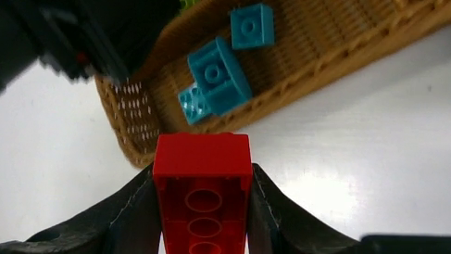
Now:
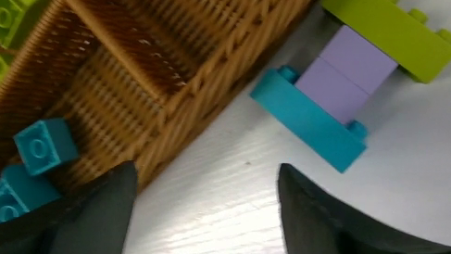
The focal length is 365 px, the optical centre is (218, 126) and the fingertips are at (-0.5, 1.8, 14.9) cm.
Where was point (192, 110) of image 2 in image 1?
[428, 20]
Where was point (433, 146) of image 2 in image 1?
out of view
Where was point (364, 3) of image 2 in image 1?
out of view
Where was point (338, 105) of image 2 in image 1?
out of view
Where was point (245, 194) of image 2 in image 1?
[412, 114]
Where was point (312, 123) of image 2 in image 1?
out of view
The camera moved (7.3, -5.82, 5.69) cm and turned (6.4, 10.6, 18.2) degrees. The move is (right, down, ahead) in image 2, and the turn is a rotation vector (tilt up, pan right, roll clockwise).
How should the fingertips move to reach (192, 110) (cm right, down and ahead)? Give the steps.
Same point in image 1: (428, 20)
Lens distortion: small
Corrected for the turn = (428, 20) rotated by (-6.4, -10.6, -18.2) degrees = (310, 25)
Parallax in x = 310 - 192 = 118 px
Pixels from centre = 310 - 218 = 92 px
Depth = (focal length * move right - pixels from centre * move ahead) / parallax = (365 * 7.3 - 92 * 5.69) / 118 = (2664.5 - 523.48) / 118 = 2141.02 / 118 = 18.1 cm
Right of the camera = (x - centre x) * depth / focal length = (192 - 218) * 18.1 / 365 = -1.3 cm
Down from the camera = (y - centre y) * depth / focal length = (110 - 126) * 18.1 / 365 = -0.8 cm
From the fingertips = (right, down, depth) - fingertips = (-1.3, -0.8, 18.1) - (-0.5, 1.8, 14.9) = (-0.8, -2.6, 3.2) cm
If I closed now, would that point be between the fingertips? no
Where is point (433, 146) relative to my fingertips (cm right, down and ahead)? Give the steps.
Same point in image 1: out of view, so can't triangulate
Estimated depth: about 19.5 cm
Right of the camera = (x - centre x) * depth / focal length = (433 - 218) * 19.5 / 365 = 11.5 cm
Down from the camera = (y - centre y) * depth / focal length = (146 - 126) * 19.5 / 365 = 1.1 cm
From the fingertips = (right, down, depth) - fingertips = (11.5, 1.1, 19.5) - (-0.5, 1.8, 14.9) = (12.0, -0.7, 4.6) cm
If I closed now, would that point be between the fingertips? no
